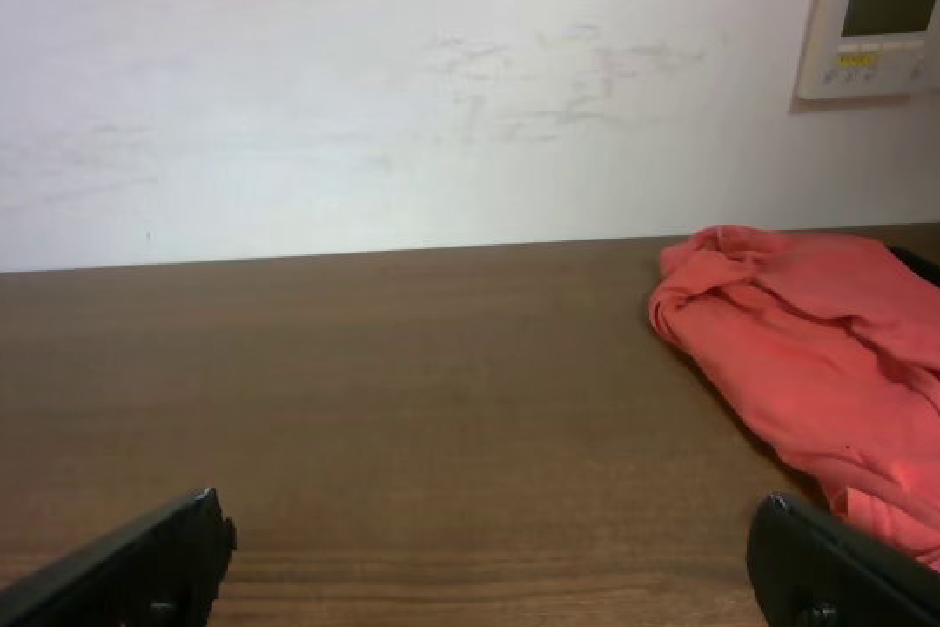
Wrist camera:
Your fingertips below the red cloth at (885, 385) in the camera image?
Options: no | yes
yes
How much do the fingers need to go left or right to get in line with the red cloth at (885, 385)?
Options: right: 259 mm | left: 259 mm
right: 259 mm
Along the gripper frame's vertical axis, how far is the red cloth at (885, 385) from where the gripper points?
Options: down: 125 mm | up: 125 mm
down: 125 mm
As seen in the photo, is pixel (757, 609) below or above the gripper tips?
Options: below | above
below
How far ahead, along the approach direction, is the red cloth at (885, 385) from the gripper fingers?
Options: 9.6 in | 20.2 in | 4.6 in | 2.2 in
9.6 in
